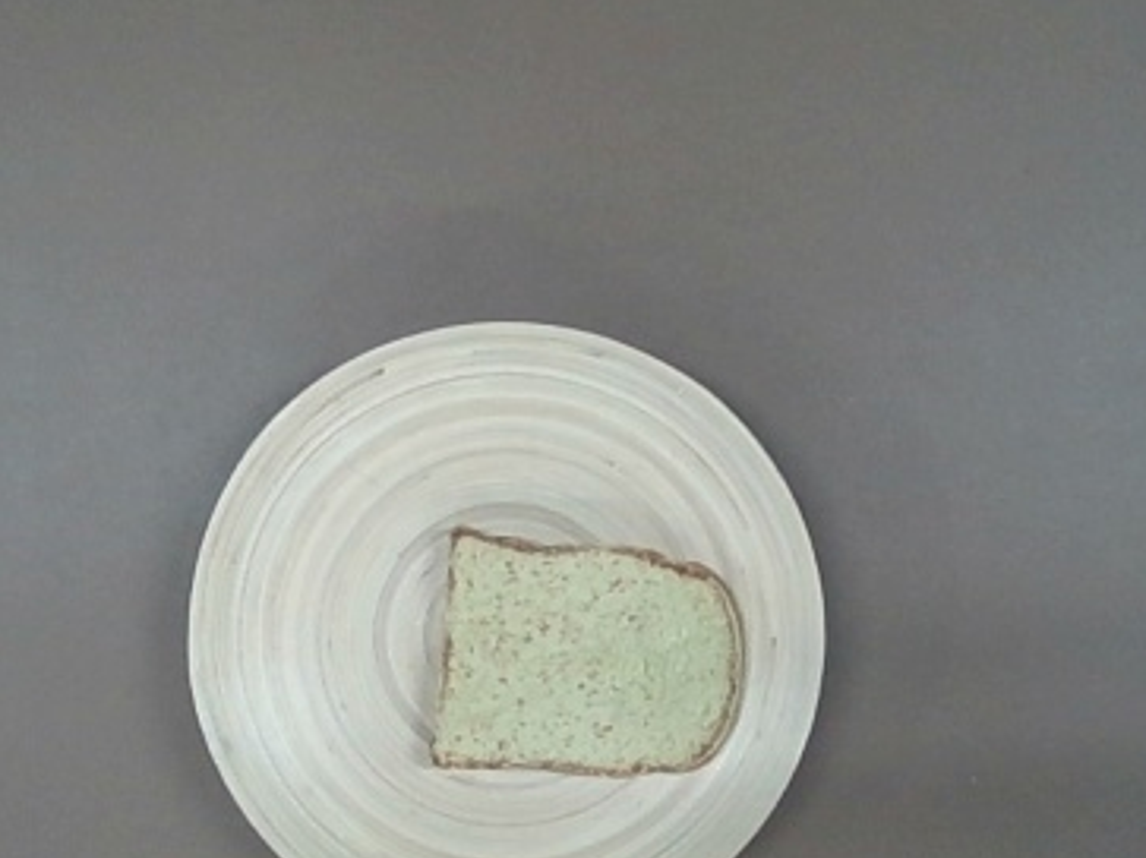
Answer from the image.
1. From this vantage point, how far off is the bread? Tell me briefly.
Approximately 23.3 in.
2. From this vantage point, how far off is the plate? Tell me briefly.
Approximately 23.4 in.
3. Confirm or deny: the bread is wider than 8 in. (yes/no)
no
